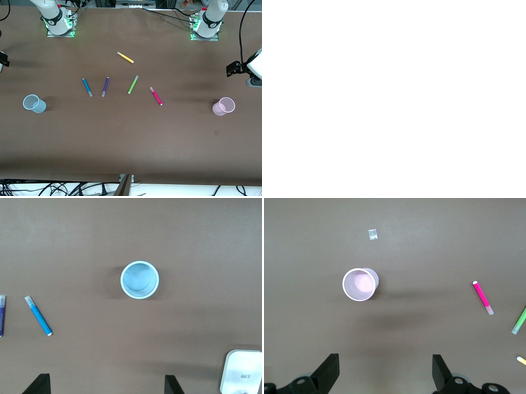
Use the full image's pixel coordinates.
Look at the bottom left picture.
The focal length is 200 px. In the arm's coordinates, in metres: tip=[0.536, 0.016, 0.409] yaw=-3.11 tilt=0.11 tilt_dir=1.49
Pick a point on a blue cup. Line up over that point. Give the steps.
Blue cup: pixel (139, 278)
Going straight down, the gripper lands at: (119, 298)
Gap right in the image ~ 0.058 m
Gap up in the image ~ 0.056 m
Image right, in the arm's axes = (cos(yaw), sin(yaw)) = (cos(-3.11), sin(-3.11)) = (-1.000, -0.032)
Image up, in the arm's axes = (-sin(yaw), cos(yaw)) = (0.032, -1.000)
Move = gap right * image right + gap up * image up = 0.058 * (-1.000, -0.032) + 0.056 * (0.032, -1.000) = (-0.056, -0.058) m
Goal = tip + move = (0.536, 0.016) + (-0.056, -0.058) = (0.480, -0.042) m
Distance to move = sqrt((-0.056)**2 + (-0.058)**2) = 0.081 m
Lined up already (within 0.02 m)? 0.081 >= 0.02, so no
